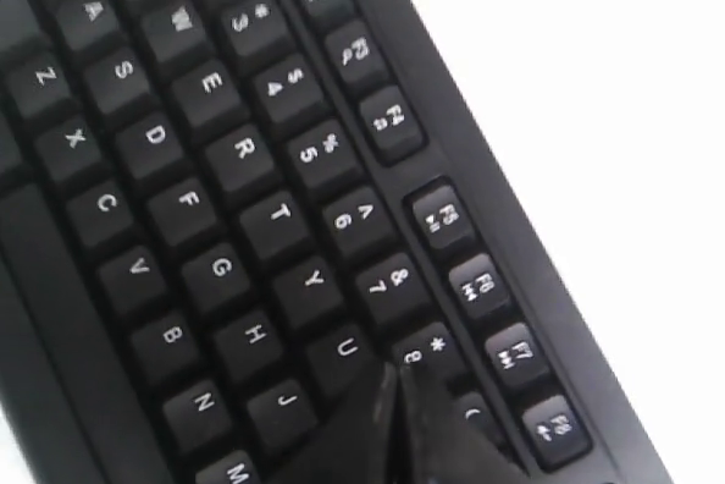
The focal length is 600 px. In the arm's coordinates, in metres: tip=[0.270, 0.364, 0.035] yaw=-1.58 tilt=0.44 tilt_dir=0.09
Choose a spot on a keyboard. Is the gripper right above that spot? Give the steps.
Keyboard: at (259, 204)
Where the gripper would land: (398, 416)
Offset right in the picture ~ -0.036 m
Offset up in the picture ~ 0.052 m
Picture right, in the arm's axes = (cos(yaw), sin(yaw)) = (cos(-1.58), sin(-1.58)) = (-0.009, -1.000)
Picture up, in the arm's axes = (-sin(yaw), cos(yaw)) = (1.000, -0.009)
Move = offset right * picture right + offset up * picture up = -0.036 * (-0.009, -1.000) + 0.052 * (1.000, -0.009) = (0.052, 0.036) m
Target = tip + move = (0.270, 0.364) + (0.052, 0.036) = (0.322, 0.400) m
Length of the move = sqrt(0.052**2 + 0.036**2) = 0.063 m
Lined up (within 0.02 m)? 0.063 >= 0.02, so no
